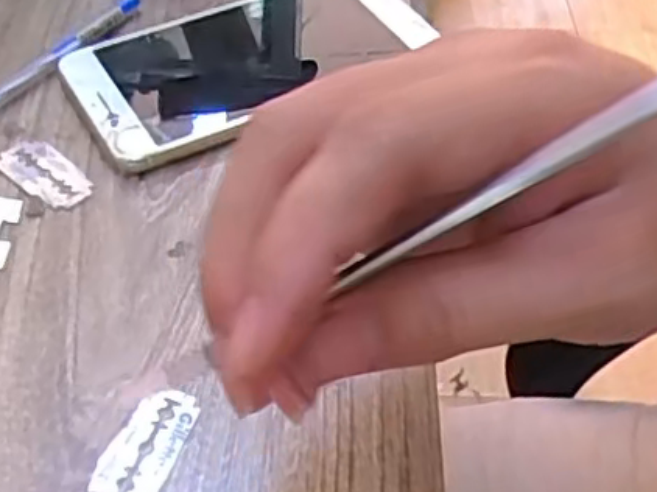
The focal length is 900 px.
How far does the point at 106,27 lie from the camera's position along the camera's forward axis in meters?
0.40

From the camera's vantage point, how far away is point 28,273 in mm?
308

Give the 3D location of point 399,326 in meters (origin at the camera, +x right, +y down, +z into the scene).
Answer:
(0.015, 0.017, 0.192)

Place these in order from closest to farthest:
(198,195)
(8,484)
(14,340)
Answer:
(8,484) < (14,340) < (198,195)

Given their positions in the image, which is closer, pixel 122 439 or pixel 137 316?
pixel 122 439

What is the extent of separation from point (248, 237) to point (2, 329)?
15.1cm

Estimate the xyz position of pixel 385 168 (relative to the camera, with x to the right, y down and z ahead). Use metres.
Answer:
(0.011, -0.015, 0.171)

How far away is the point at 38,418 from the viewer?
27.0 cm

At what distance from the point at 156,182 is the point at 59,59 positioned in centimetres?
8.4

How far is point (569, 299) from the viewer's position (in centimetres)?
19.3

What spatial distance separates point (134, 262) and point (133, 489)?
0.09m

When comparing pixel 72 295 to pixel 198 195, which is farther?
pixel 198 195

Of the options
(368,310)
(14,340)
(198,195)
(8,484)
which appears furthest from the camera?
(198,195)

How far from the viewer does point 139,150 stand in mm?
339

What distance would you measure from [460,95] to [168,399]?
5.65 inches

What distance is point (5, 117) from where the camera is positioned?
0.36m

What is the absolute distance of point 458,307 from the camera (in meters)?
0.19

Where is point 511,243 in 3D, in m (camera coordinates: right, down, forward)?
(0.040, -0.001, 0.197)

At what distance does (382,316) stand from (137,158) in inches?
6.90

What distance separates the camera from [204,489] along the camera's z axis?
0.843ft

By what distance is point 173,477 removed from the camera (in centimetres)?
25.9

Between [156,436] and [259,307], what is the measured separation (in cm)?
11.6

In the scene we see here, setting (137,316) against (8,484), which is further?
(137,316)
